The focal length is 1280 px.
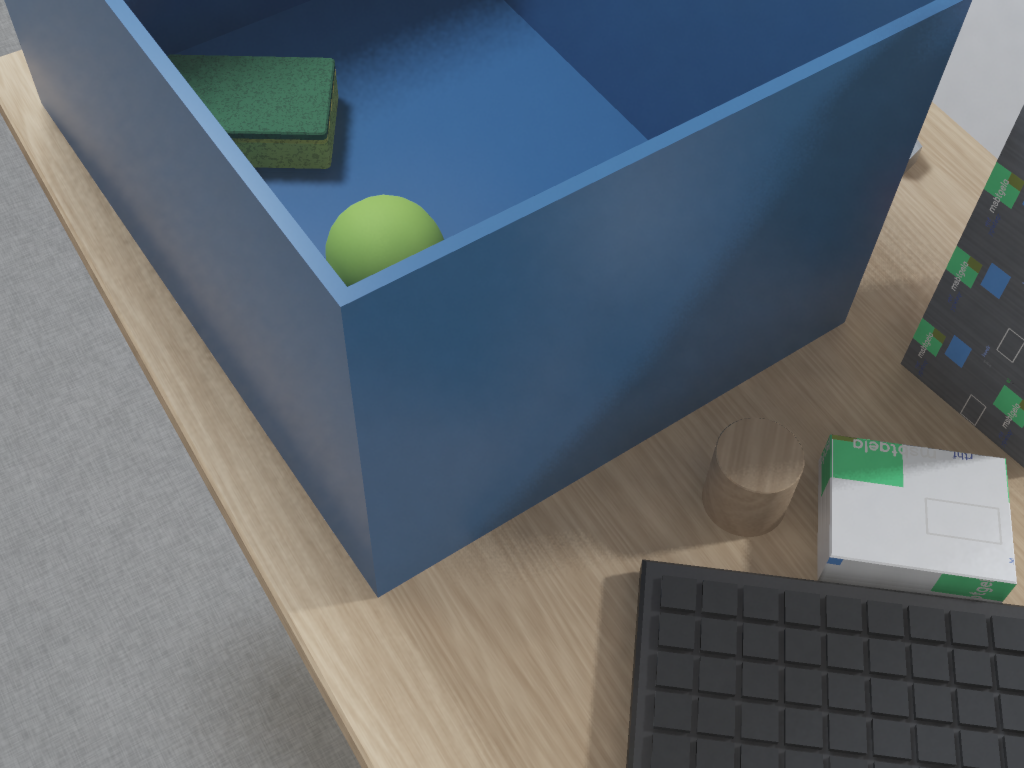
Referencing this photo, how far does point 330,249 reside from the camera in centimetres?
65.8

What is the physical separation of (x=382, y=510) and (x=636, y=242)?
15.6cm

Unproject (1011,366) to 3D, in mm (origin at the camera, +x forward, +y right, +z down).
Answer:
(622, 244, -9)

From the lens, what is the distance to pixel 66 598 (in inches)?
50.42

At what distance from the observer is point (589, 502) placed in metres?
0.634

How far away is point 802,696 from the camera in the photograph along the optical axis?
562mm

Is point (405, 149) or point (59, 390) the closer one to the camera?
point (405, 149)

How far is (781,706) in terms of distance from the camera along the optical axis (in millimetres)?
562

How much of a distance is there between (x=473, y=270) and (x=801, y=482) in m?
0.266

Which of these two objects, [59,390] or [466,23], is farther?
[59,390]

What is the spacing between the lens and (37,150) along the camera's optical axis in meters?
0.762

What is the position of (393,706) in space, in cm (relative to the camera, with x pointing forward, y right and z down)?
(57.1, -5.3, 14.4)

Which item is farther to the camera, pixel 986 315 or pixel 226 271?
pixel 986 315

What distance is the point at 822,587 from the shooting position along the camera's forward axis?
0.596 metres

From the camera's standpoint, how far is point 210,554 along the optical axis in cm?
131.3

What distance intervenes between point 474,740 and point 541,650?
0.052 m

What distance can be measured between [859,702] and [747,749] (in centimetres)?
5.6

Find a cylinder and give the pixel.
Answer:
(752,476)
